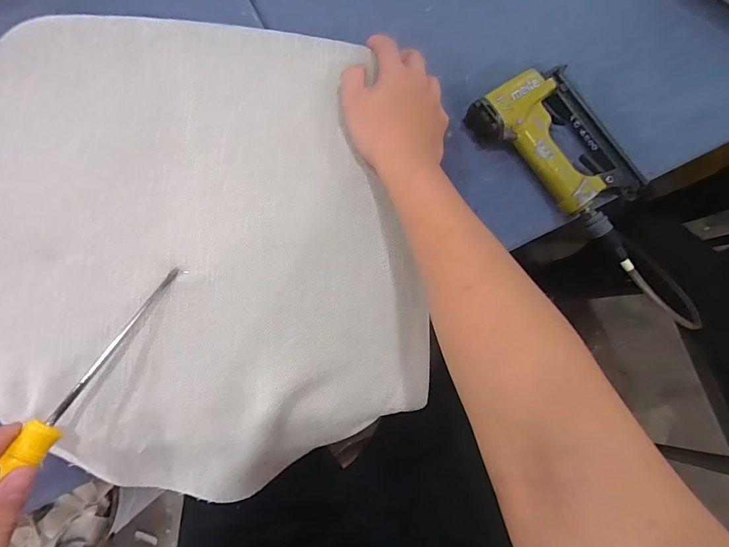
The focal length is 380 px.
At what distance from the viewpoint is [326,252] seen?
36.4 centimetres

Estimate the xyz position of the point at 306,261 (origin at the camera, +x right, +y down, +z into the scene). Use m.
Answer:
(-0.055, -0.011, 0.360)

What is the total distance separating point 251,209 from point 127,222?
111 mm

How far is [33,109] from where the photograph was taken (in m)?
0.368

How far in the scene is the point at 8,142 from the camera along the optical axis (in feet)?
1.181

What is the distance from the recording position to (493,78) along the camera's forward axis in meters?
0.496

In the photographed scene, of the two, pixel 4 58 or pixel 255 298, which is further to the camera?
pixel 4 58

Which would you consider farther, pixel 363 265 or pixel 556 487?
pixel 363 265

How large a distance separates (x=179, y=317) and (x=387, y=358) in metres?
0.190

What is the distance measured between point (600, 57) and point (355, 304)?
1.572ft

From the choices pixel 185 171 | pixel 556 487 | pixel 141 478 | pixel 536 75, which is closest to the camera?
pixel 556 487

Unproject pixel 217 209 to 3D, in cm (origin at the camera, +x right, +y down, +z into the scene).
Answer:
(-13.7, -5.9, 35.8)

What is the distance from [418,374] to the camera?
0.370m

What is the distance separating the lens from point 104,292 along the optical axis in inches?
13.20

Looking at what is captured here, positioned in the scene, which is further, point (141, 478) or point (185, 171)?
point (185, 171)

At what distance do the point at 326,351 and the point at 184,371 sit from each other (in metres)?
0.122

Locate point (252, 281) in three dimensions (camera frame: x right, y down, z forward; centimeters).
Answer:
(-10.2, 0.8, 35.0)

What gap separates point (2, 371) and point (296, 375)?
24.0cm

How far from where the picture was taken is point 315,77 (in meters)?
0.402

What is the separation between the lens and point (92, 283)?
33.6 centimetres

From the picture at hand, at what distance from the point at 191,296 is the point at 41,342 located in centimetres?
12.5

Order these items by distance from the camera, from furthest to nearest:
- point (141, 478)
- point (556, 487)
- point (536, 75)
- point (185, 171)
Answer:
point (536, 75) → point (185, 171) → point (141, 478) → point (556, 487)

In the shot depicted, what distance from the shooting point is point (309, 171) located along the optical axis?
37.9cm
